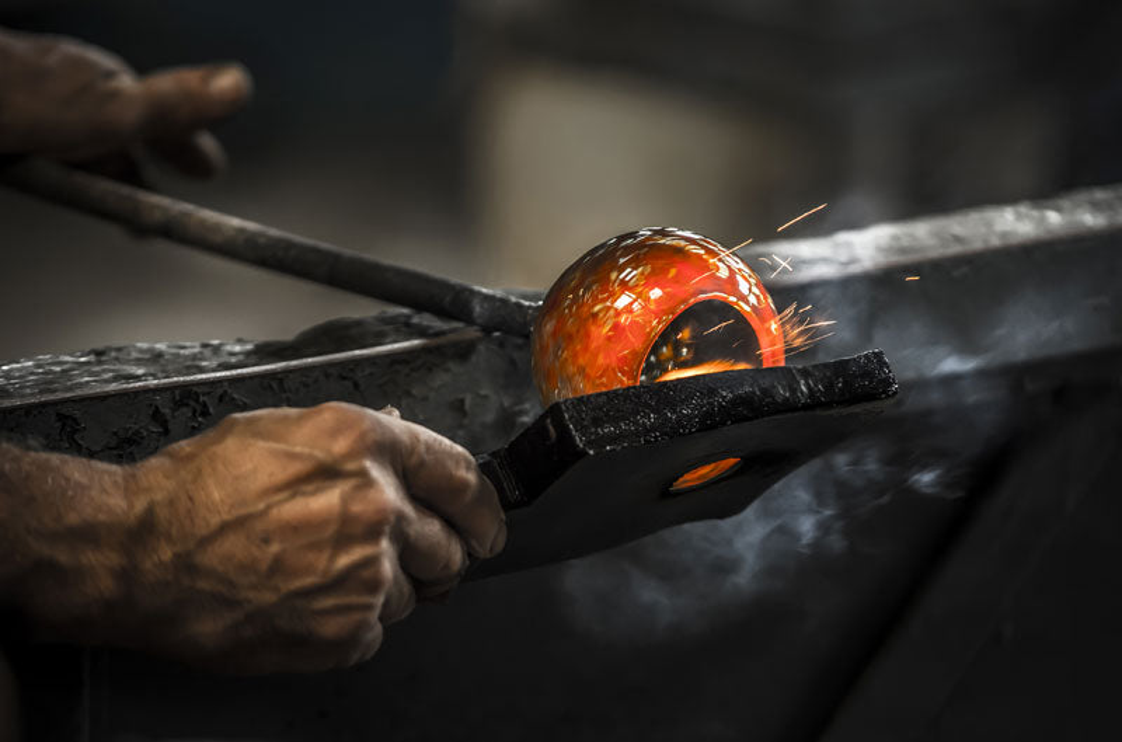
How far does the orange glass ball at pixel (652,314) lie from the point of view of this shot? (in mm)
628 millimetres.
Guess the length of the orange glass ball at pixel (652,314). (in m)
0.095 metres.
